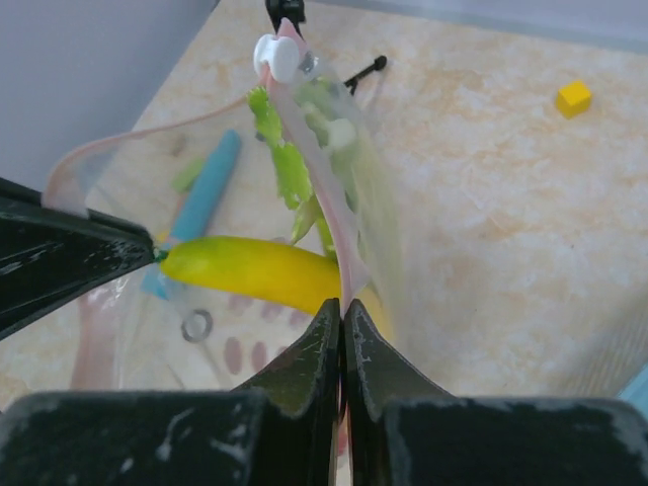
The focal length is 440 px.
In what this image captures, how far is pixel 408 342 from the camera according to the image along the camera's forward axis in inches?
17.23

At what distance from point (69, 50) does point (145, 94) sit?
0.434 feet

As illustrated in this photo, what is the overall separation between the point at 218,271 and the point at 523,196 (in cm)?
36.5

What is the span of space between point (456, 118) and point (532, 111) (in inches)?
3.35

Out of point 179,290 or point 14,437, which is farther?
point 179,290

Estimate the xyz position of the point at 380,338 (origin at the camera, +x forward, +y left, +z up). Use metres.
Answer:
(0.104, -0.014, -0.023)

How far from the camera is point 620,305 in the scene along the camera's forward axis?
38.3 cm

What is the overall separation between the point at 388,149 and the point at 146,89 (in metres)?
0.467

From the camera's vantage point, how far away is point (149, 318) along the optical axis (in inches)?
21.90

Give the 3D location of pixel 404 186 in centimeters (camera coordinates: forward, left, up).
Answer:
(50.2, -9.4, 6.5)

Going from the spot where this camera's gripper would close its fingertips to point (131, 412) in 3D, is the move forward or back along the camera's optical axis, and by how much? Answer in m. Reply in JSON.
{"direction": "back", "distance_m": 0.115}

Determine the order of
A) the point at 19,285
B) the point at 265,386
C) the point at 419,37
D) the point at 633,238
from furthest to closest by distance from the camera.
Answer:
the point at 419,37, the point at 633,238, the point at 19,285, the point at 265,386

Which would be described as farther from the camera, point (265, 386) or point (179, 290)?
point (179, 290)

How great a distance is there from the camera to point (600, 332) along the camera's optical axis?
0.380 meters

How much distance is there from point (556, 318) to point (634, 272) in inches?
3.31

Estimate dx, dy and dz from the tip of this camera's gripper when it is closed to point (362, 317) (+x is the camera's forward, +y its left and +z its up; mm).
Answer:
(-29, -4, 1)

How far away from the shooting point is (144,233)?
207mm

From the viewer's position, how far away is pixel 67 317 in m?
0.603

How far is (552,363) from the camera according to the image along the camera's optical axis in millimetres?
385

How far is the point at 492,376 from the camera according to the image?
0.399 meters

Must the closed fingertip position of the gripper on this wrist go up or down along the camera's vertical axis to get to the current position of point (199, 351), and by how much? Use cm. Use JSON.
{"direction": "down", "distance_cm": 10.4}

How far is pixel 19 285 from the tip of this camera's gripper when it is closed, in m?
0.131

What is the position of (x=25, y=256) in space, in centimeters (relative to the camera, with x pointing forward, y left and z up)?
(17.7, 11.5, -0.5)

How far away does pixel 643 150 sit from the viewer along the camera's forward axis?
424mm

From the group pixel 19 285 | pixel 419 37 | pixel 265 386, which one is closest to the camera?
pixel 265 386

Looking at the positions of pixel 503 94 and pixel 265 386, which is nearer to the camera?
pixel 265 386

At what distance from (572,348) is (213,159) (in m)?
0.471
